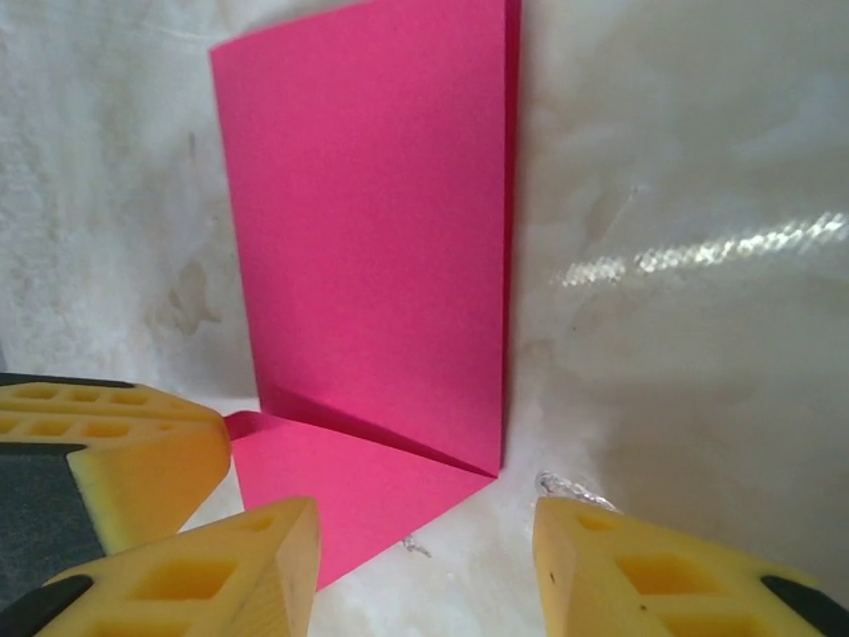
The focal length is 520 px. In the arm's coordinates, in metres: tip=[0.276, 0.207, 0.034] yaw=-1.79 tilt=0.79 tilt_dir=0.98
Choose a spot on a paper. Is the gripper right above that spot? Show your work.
Paper: pixel (372, 239)
Going straight down, the gripper lands at: (509, 472)
Gap right in the picture ~ -0.037 m
Gap up in the picture ~ 0.049 m
Picture right, in the arm's axes = (cos(yaw), sin(yaw)) = (cos(-1.79), sin(-1.79)) = (-0.217, -0.976)
Picture up, in the arm's axes = (-sin(yaw), cos(yaw)) = (0.976, -0.217)
Move = gap right * picture right + gap up * picture up = -0.037 * (-0.217, -0.976) + 0.049 * (0.976, -0.217) = (0.056, 0.025) m
Goal = tip + move = (0.276, 0.207) + (0.056, 0.025) = (0.332, 0.232) m
Length of the move = sqrt(0.056**2 + 0.025**2) = 0.061 m
Lined up (within 0.02 m)? 0.061 >= 0.02, so no
